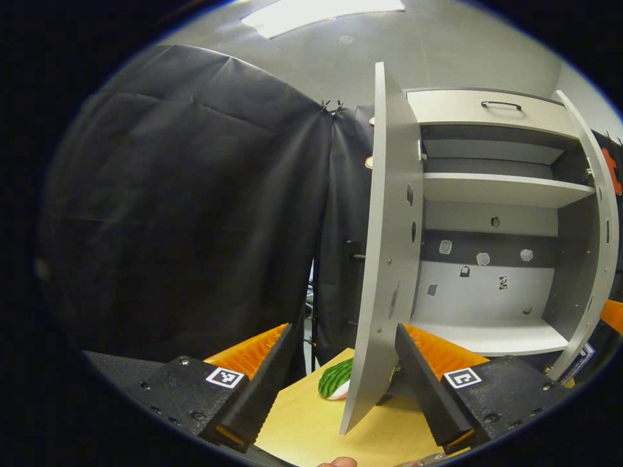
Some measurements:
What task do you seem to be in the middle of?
Possibly opening or closing a cabinet door
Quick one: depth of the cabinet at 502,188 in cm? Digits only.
32.5
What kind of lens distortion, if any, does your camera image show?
Fisheye distortion with dark corners
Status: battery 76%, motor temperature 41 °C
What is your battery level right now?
76%
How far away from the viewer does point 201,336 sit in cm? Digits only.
45.0
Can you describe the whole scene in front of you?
A pale cabinet with its doors open stands on the right, showing mostly empty shelves and a closed drawer at the top. Black sheeting hangs across the left side, and a yellowish tabletop with a green and white item on it is below. Two dark gripper fingers with orange parts and square printed markers reach in from the bottom.
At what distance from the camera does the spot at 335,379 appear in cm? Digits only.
52.1
